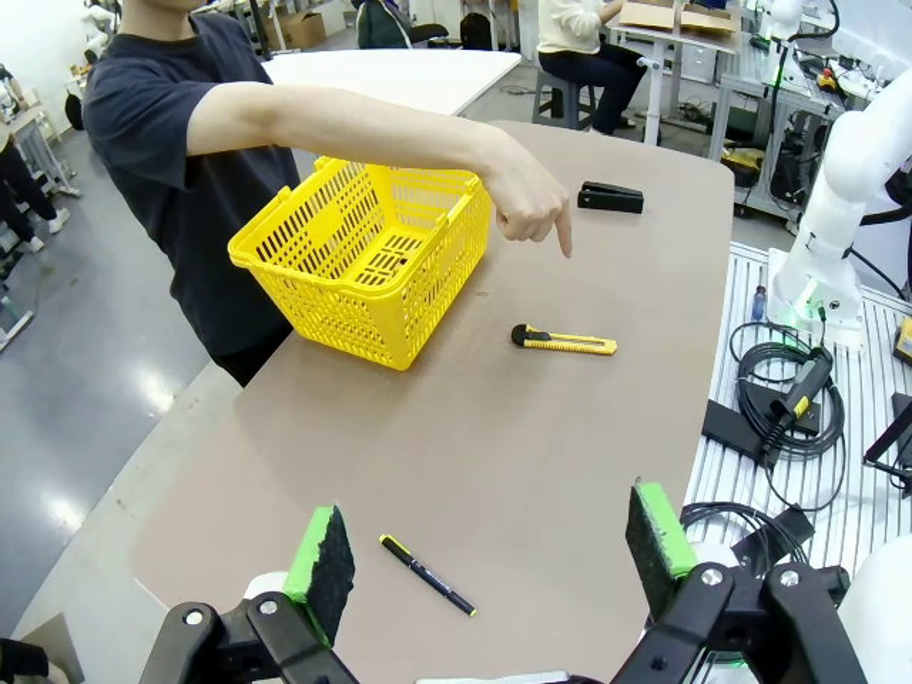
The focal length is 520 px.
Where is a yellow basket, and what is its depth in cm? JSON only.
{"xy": [386, 321], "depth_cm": 58.7}
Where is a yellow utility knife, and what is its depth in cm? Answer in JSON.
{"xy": [566, 341], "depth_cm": 69.0}
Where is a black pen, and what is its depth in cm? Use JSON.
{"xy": [425, 574], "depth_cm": 50.6}
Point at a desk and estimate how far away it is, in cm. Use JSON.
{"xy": [570, 456], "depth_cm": 58.9}
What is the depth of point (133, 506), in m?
1.53
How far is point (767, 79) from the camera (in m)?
1.72
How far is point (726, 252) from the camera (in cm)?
79.3
